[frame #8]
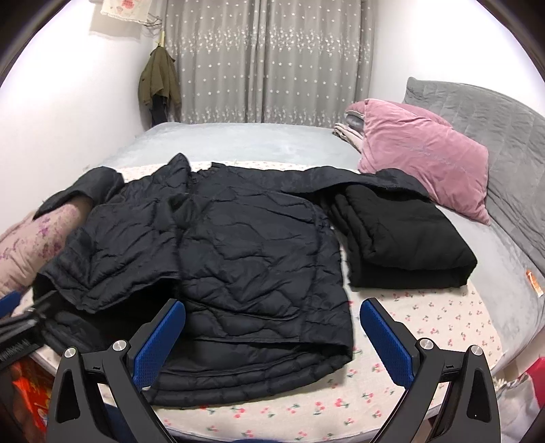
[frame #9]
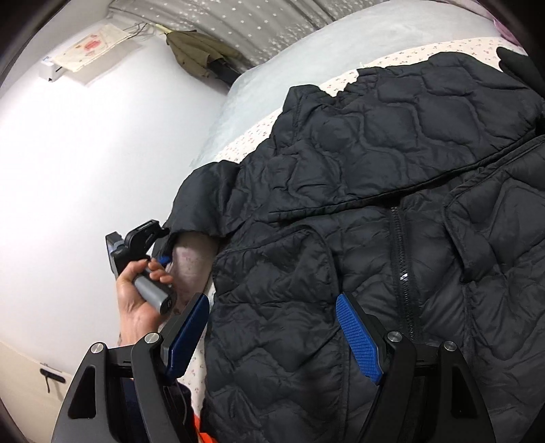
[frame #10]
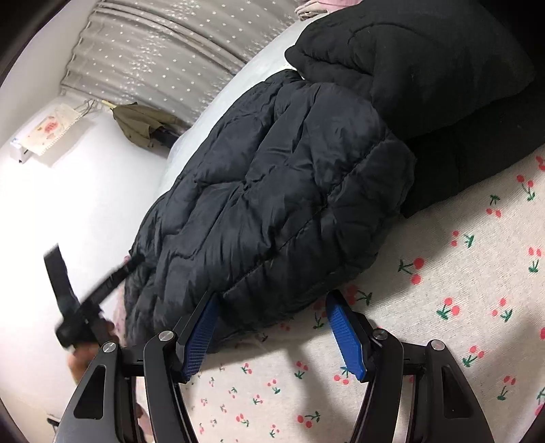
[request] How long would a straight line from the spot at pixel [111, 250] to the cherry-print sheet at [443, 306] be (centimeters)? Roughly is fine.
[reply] 193 cm
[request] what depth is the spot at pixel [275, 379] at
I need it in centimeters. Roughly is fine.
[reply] 21 cm
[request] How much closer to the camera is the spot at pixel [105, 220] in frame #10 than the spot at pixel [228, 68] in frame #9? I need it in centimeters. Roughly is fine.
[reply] 24 cm
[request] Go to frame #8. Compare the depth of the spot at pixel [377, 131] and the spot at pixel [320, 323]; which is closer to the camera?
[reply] The spot at pixel [320, 323]
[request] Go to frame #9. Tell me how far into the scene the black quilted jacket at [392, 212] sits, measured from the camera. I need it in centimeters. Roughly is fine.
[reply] 18 cm
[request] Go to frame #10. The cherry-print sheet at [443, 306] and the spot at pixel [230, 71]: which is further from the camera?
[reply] The spot at pixel [230, 71]
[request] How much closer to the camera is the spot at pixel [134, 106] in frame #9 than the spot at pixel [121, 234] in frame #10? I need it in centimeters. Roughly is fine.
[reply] 30 cm
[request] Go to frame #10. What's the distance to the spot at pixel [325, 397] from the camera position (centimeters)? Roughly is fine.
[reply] 16 cm
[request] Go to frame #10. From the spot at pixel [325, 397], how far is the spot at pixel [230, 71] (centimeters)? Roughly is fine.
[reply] 236 cm
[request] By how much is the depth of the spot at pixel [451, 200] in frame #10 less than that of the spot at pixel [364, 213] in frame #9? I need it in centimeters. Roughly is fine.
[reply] 6 cm
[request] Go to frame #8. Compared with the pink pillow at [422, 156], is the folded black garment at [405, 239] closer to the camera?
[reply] Yes
